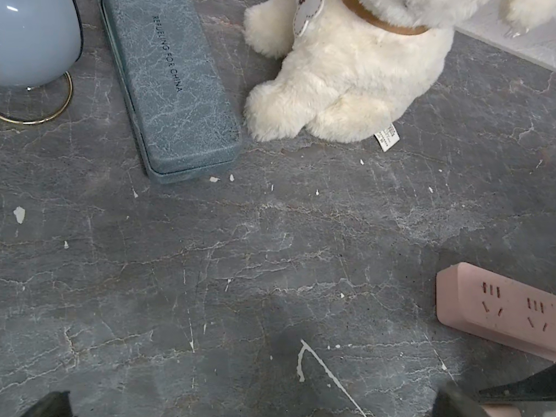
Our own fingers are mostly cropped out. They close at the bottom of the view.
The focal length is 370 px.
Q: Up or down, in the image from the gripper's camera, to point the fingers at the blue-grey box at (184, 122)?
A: Camera frame says up.
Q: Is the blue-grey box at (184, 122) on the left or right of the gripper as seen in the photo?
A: Pretty sure it's left.
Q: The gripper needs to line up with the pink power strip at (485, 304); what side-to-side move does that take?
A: About 7 inches to the right.
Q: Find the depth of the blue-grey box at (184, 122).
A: The depth is 10 inches.
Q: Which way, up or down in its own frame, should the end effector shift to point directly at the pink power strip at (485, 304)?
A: You'd move down.
